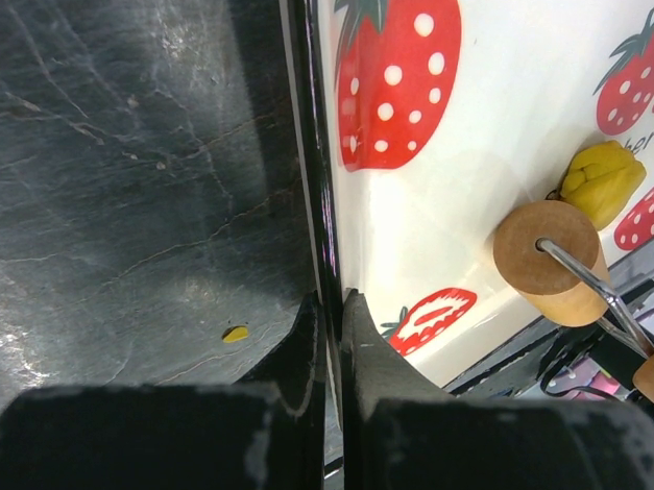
the point at (283, 356) z-depth (centimetres) = 9.2
depth gap the point at (560, 272) vs the point at (55, 326) (centimetres) = 7.1
the point at (317, 113) camera range (centimetres) = 10.0
greater camera distance (the point at (553, 423), the point at (382, 160)) = point at (382, 160)
